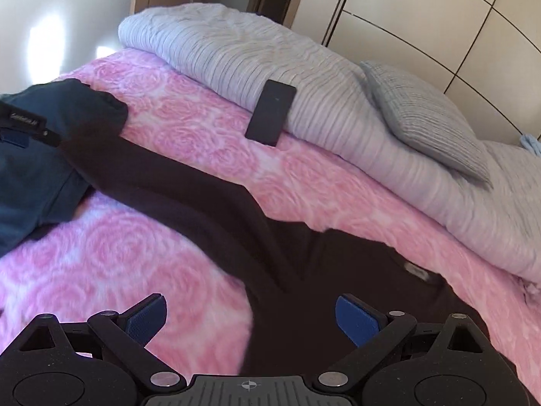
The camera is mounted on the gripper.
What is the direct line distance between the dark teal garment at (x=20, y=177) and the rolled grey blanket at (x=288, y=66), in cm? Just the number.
64.7

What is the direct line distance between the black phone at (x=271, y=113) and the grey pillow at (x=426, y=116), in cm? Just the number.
37.9

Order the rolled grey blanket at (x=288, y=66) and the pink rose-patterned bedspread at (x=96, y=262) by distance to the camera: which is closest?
pink rose-patterned bedspread

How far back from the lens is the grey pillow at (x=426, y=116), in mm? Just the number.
542

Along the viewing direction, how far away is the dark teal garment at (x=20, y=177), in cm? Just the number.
36.2

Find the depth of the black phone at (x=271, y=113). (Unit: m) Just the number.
0.573

